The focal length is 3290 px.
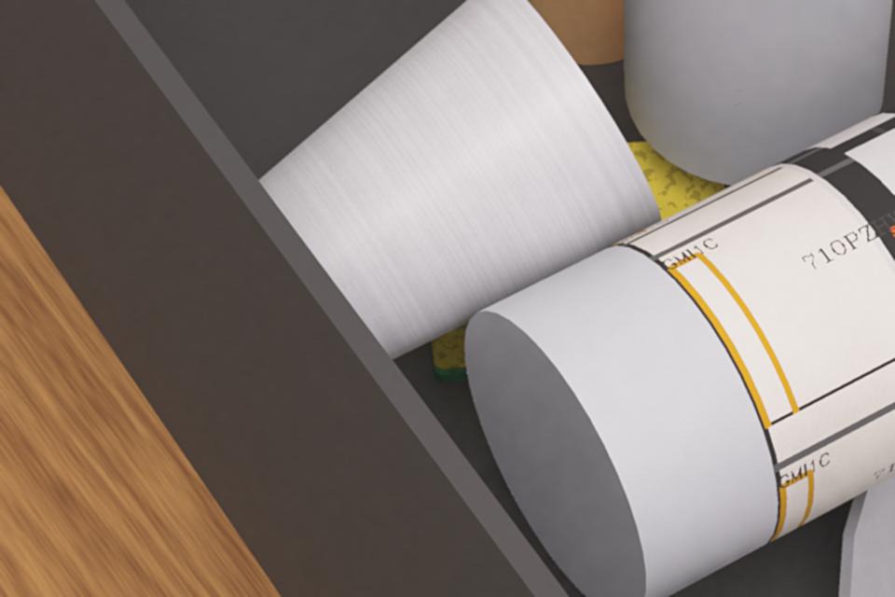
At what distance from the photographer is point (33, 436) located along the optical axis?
3.168 feet

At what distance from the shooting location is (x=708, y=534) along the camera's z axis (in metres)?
0.828

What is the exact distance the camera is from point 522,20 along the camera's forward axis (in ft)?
2.801

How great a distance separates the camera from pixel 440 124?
2.788ft

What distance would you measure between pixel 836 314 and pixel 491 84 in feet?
0.350

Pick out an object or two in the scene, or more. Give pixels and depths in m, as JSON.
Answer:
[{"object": "cup", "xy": [462, 176], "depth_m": 0.847}]

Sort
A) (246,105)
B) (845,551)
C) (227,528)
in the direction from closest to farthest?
(845,551) → (227,528) → (246,105)

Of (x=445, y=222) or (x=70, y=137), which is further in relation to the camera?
(x=70, y=137)

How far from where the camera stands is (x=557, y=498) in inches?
33.90

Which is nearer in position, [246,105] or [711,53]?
[711,53]

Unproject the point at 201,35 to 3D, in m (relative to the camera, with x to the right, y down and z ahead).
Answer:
(-0.079, -0.084, 1.059)

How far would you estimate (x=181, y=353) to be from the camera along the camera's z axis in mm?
915

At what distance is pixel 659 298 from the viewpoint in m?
0.829

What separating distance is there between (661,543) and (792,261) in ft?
0.261

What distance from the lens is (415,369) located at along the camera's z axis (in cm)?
97.7

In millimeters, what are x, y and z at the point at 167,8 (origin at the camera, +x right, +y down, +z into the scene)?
(-91, -94, 1066)

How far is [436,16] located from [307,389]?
0.271 m

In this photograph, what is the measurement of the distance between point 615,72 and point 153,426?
7.72 inches
